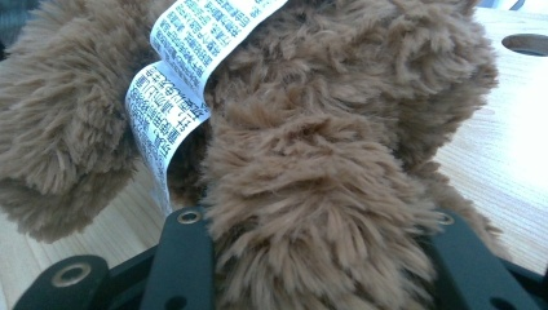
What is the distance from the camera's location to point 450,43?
75 millimetres

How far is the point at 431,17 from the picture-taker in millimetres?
75

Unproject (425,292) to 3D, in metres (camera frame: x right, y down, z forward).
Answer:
(0.033, 0.030, 0.060)

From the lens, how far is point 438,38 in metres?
0.075

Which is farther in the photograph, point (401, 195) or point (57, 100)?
point (57, 100)

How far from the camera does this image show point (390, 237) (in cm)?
6.5

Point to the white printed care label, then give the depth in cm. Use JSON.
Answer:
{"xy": [188, 52], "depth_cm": 8.9}

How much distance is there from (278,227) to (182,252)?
2.2 cm

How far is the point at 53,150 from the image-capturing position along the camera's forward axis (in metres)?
0.100

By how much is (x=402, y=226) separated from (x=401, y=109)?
3.7 cm

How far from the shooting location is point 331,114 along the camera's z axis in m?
0.080

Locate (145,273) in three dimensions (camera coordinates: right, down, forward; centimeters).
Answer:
(-3.1, 2.9, 6.8)

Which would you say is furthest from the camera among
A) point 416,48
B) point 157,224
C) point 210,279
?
point 157,224

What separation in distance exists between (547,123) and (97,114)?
0.880ft

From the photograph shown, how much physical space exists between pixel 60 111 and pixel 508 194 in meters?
0.222

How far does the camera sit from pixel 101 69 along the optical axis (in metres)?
0.113

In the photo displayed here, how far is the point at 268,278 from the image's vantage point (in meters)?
0.061

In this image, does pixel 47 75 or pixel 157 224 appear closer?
pixel 47 75
